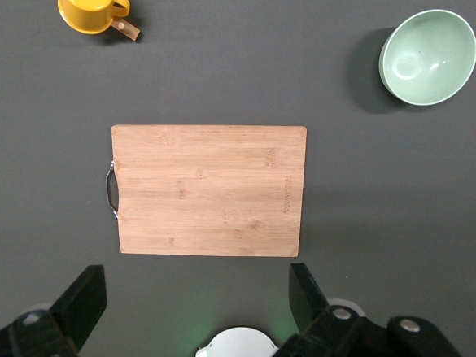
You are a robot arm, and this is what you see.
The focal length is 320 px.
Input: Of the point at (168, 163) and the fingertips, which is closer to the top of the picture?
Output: the point at (168, 163)
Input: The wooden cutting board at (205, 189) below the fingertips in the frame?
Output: no
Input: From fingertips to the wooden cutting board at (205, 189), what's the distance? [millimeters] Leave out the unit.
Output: 394
